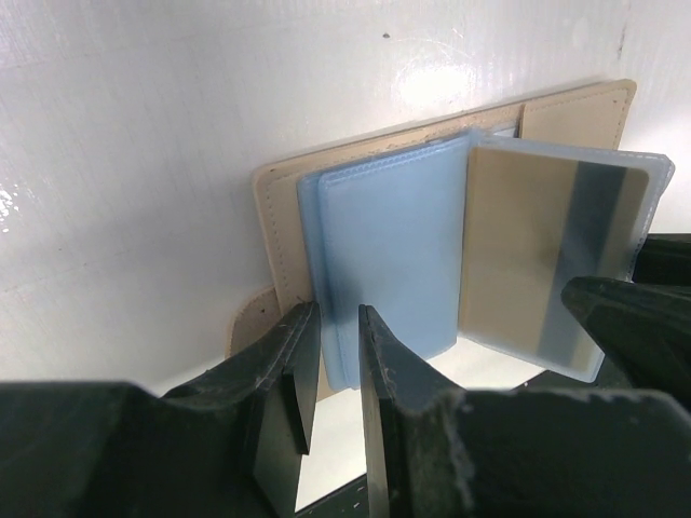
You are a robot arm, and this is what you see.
The distance from the camera to pixel <379, 277> is 0.155 m.
The distance from the camera to pixel <89, 161> is 0.101 m.
The distance from the camera to pixel <140, 409> is 0.035 m.
The distance from the camera to pixel <46, 112> is 0.093 m.
